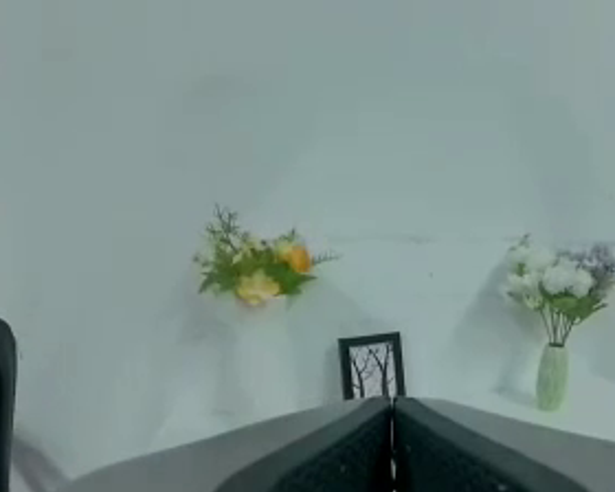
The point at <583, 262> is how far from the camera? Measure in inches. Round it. 17 in
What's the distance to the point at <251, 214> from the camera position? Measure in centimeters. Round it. 57 cm
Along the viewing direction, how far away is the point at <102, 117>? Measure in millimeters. 560 mm
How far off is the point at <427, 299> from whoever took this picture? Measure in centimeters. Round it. 57 cm
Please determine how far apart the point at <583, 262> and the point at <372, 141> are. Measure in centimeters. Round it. 42 cm
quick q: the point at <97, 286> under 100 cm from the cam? yes
